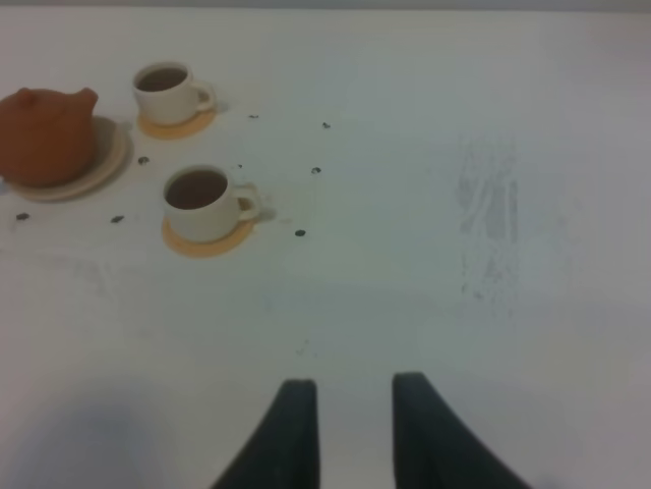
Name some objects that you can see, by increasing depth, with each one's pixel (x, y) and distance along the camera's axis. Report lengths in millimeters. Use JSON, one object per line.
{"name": "white coffee cup", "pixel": [201, 203], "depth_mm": 476}
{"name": "round orange coaster", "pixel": [177, 243], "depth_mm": 478}
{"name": "brown clay teapot", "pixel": [48, 138], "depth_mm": 502}
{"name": "white coffee cup", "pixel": [165, 93], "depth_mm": 547}
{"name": "round beige plate", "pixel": [112, 139], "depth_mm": 573}
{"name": "round orange coaster", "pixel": [200, 120], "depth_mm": 582}

